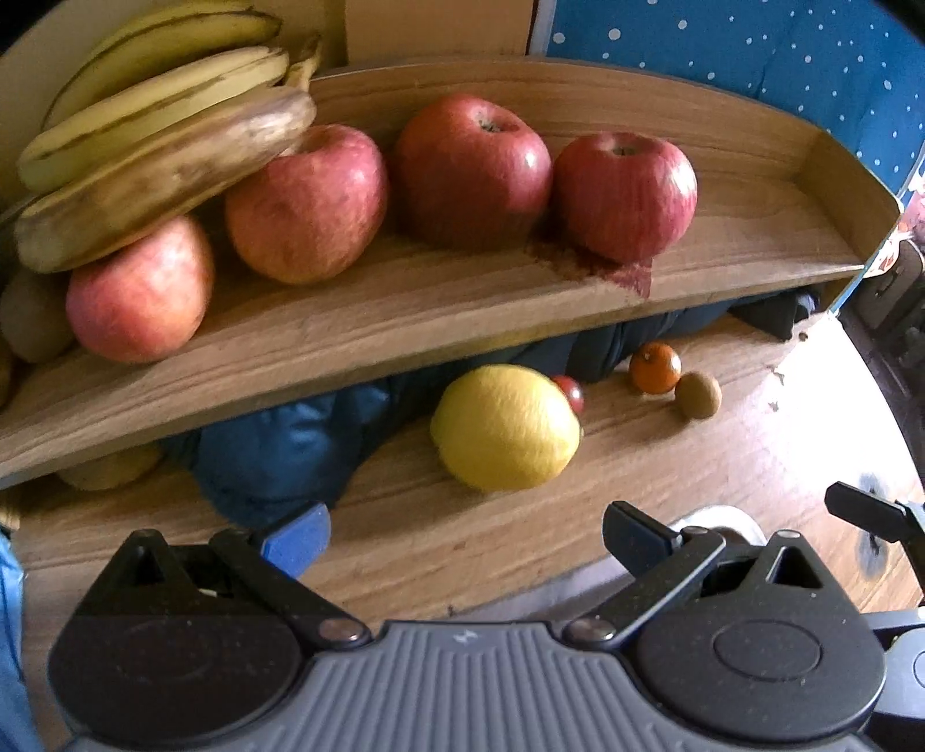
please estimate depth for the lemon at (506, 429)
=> Around 16.5 centimeters.
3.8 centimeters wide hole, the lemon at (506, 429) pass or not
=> No.
